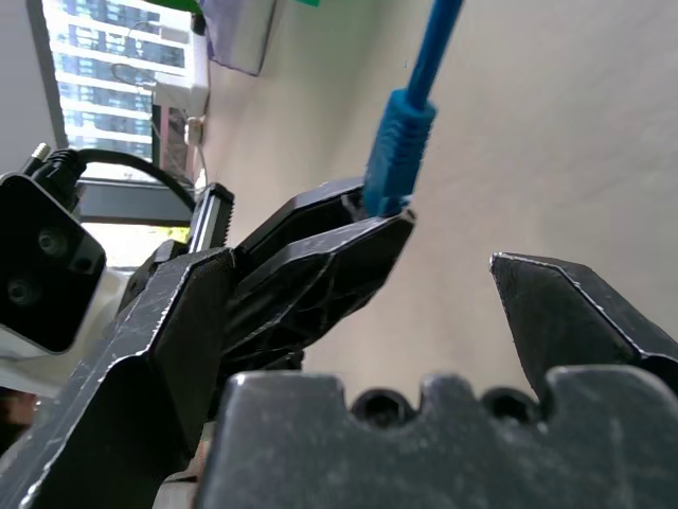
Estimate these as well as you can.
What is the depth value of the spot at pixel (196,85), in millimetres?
I'd estimate 568 millimeters.

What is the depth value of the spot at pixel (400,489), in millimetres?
I'd estimate 39 millimeters.

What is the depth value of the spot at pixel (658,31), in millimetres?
I'd estimate 85 millimeters.

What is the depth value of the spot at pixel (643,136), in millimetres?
I'd estimate 86 millimeters.

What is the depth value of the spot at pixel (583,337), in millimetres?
I'd estimate 70 millimeters.

